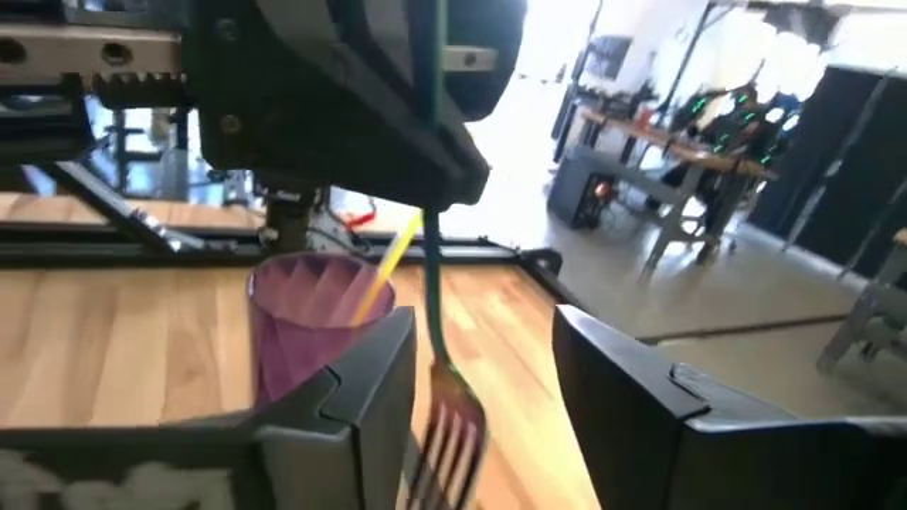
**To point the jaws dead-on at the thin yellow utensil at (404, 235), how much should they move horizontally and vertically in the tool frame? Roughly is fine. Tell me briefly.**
Move the gripper 41 millimeters left and 40 millimeters down.

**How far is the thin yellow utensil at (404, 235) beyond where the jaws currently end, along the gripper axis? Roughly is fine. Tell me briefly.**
About 190 millimeters along the axis.

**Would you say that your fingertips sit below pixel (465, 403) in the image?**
No.

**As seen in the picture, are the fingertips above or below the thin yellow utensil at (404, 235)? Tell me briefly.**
The fingertips appear below the thin yellow utensil at (404, 235) in the picture.

